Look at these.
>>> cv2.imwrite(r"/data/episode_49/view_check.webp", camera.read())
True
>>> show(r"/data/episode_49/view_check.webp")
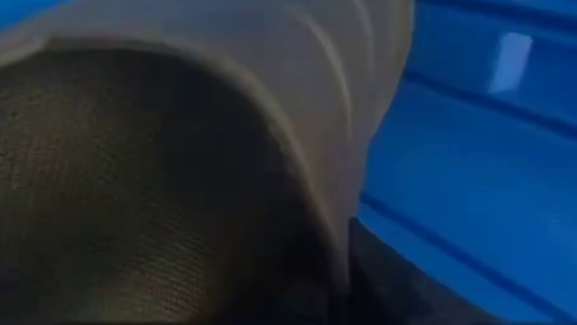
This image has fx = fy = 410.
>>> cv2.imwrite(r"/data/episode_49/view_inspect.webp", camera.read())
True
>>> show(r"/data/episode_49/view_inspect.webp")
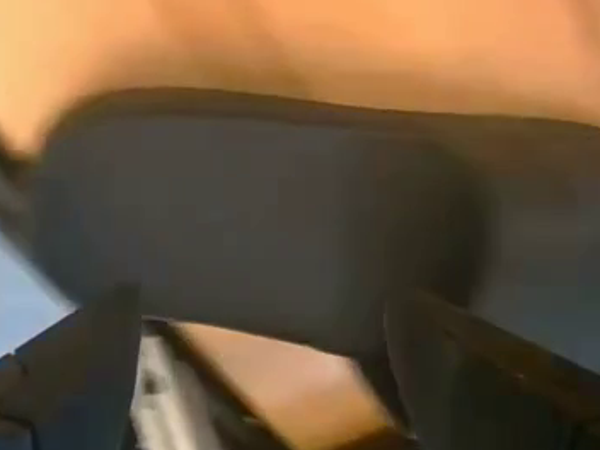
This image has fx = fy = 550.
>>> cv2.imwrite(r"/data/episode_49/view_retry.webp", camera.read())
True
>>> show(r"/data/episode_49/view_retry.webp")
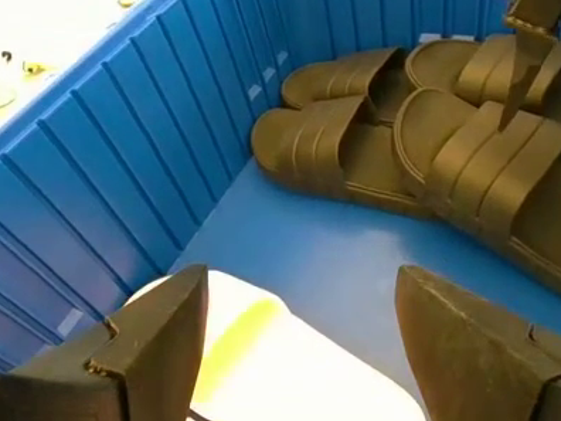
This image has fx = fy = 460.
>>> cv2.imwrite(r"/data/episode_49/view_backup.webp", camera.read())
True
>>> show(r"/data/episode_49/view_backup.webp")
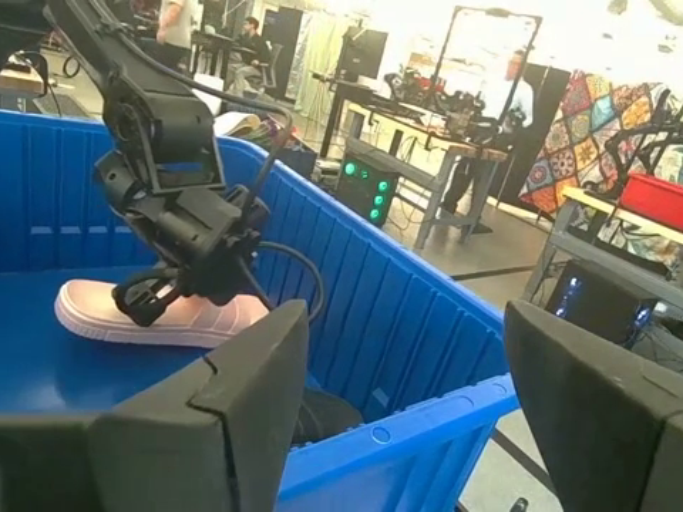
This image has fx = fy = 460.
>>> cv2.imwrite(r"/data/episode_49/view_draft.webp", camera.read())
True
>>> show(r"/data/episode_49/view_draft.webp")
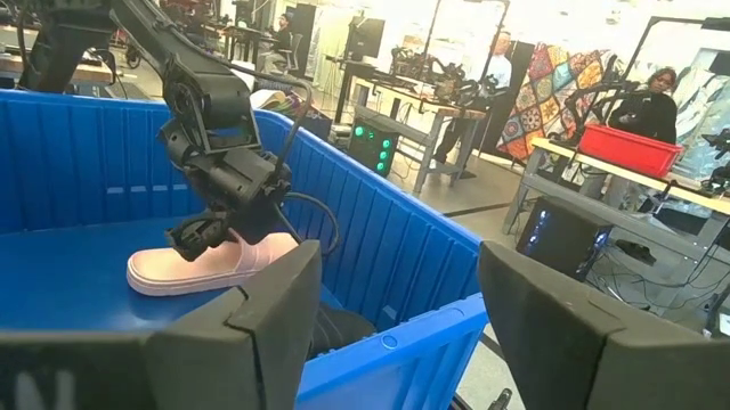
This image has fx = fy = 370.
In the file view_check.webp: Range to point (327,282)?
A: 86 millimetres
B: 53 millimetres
A
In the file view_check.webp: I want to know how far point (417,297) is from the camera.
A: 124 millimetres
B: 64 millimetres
B
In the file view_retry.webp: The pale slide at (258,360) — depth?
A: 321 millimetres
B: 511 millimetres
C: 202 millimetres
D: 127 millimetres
A
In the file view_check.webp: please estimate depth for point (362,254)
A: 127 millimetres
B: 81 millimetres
B
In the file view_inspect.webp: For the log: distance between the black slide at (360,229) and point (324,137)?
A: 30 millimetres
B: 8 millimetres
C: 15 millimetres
A
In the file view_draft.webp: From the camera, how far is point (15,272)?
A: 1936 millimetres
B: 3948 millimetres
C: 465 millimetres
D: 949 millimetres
C
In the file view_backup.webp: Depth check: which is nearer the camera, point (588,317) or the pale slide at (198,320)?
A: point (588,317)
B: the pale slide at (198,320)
B
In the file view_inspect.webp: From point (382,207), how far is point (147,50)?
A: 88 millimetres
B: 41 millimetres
A
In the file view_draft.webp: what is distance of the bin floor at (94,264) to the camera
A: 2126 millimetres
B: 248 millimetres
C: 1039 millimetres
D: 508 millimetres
D
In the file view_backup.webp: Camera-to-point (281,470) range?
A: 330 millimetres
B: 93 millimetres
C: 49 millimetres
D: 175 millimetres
B
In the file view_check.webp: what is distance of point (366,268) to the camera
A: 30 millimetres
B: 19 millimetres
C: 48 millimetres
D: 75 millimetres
D
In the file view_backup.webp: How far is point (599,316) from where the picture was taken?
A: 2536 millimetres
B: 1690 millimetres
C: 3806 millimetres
A
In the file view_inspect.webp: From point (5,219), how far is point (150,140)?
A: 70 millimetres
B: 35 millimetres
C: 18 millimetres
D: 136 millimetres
A
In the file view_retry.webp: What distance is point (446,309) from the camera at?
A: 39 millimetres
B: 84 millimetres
B
